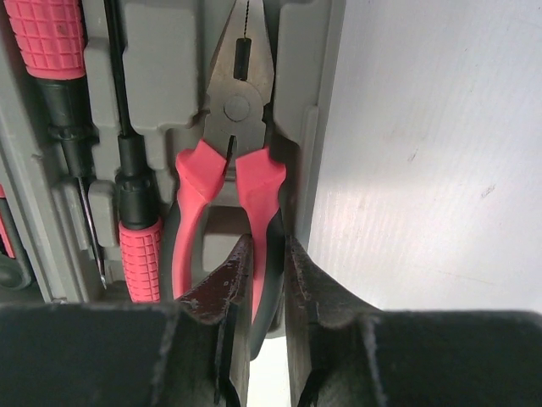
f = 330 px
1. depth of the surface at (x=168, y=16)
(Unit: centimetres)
11.3 cm.
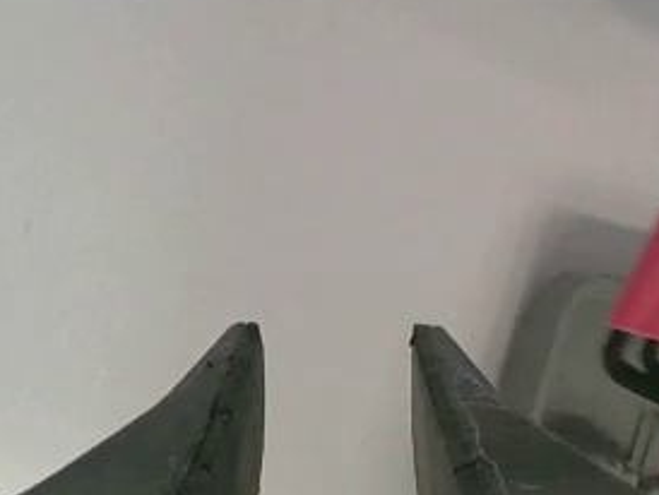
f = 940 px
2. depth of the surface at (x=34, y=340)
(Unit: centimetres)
25.2 cm.
